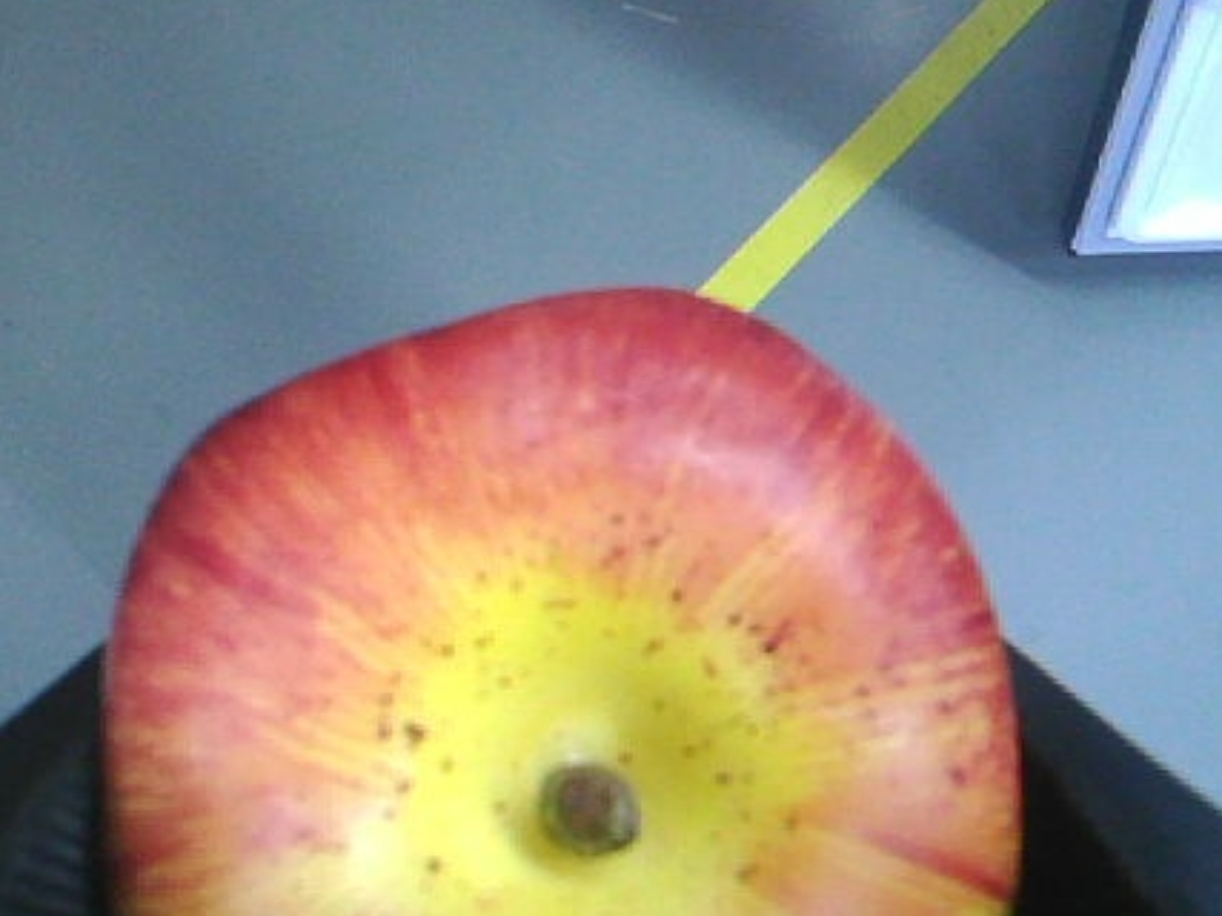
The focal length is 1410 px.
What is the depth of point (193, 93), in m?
1.605
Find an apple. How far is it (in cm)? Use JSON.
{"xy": [562, 745], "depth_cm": 9.9}
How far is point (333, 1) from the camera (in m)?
1.662
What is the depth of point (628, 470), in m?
0.104
